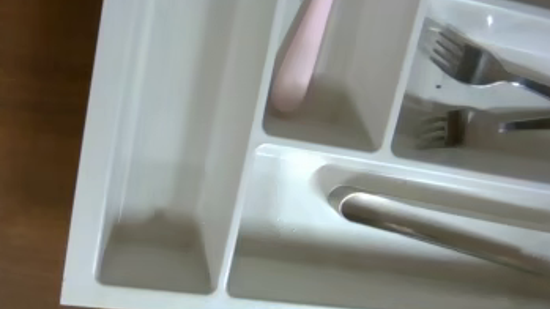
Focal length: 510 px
What's the distance from my viewpoint to the spot at pixel (x=323, y=111)? Roughly is fine.
=> 35 cm
How far does the camera sit from the spot at pixel (x=503, y=249)? Roughly is fine.
=> 41 cm
what depth is the spot at pixel (x=349, y=111) at
Roughly is fine.
=> 35 cm
